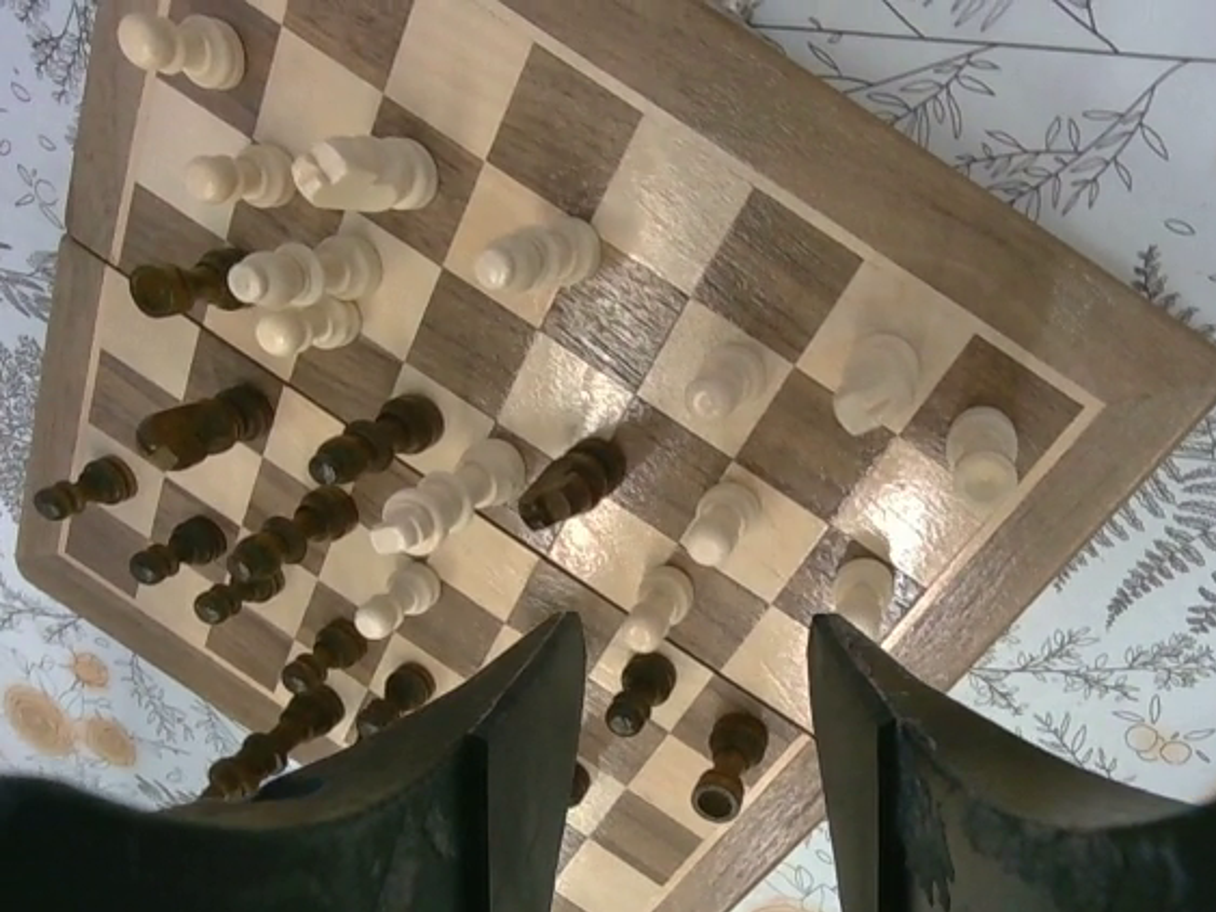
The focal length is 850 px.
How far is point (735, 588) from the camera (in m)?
0.24
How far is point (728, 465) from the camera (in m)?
0.22
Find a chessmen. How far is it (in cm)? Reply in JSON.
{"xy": [109, 480], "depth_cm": 27.4}
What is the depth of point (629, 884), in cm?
29.5
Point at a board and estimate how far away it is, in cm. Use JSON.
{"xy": [718, 167], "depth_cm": 19.5}
